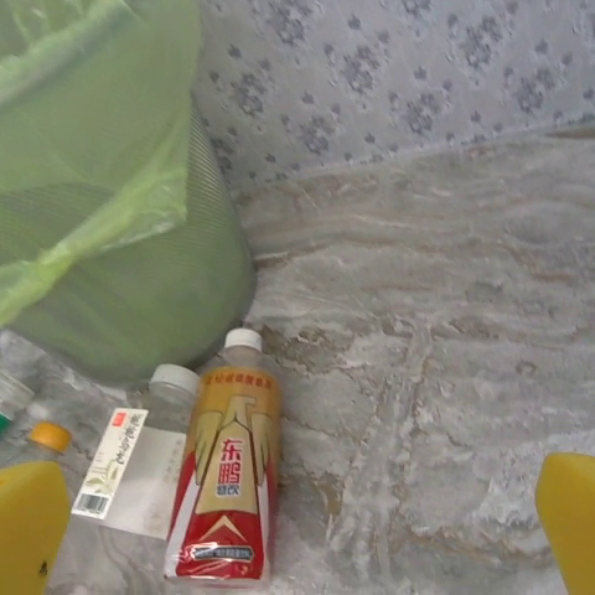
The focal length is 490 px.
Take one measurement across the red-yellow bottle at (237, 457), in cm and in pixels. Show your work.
Actual size ≈ 6.3 cm
Endpoints: (185, 453), (278, 461)
Size in pixels = √((278 - 185)² + (461 - 453)²) = 93 px
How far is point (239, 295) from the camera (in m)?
0.440
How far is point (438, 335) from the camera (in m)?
0.404
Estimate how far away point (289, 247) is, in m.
0.500
